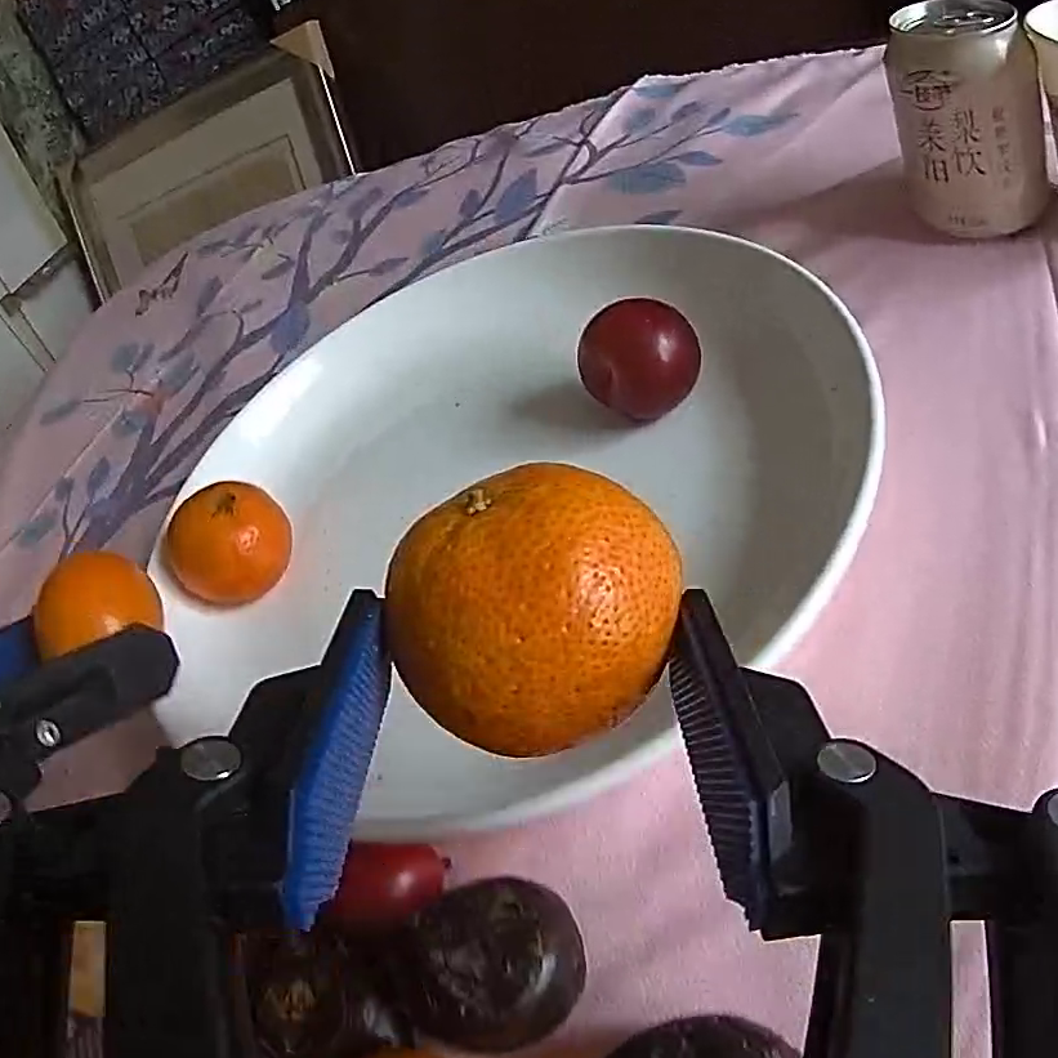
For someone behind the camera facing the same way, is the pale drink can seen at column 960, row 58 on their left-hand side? no
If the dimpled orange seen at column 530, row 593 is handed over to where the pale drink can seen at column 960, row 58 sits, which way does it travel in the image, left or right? right
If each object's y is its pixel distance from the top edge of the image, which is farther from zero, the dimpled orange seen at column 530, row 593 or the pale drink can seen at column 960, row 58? the dimpled orange
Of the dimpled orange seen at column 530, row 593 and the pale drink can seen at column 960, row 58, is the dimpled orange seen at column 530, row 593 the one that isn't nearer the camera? no
